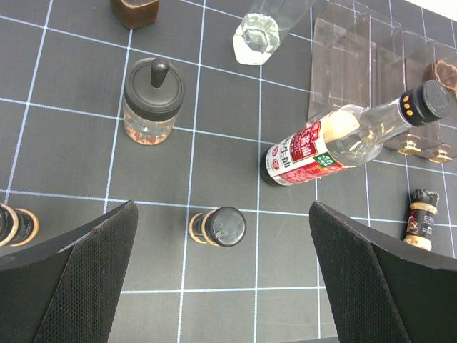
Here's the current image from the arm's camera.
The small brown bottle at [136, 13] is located 346 mm from the end effector's fingertips.
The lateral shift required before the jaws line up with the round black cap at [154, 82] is 68 mm to the left.
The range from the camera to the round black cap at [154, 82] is 271 mm.
